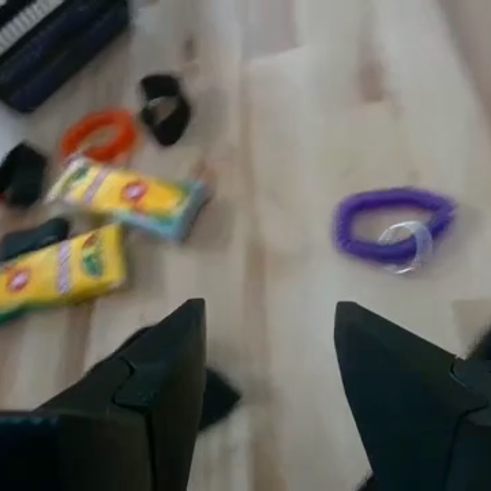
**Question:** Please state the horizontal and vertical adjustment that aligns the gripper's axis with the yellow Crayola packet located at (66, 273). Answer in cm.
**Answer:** 10.0 cm to the left, 4.0 cm down

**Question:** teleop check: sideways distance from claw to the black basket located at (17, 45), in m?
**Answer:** 0.161 m to the left

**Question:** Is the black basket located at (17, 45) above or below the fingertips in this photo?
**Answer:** Above

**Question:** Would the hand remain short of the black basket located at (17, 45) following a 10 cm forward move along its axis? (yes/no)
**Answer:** Yes

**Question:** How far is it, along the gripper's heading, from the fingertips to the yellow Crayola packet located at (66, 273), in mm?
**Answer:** 127 mm

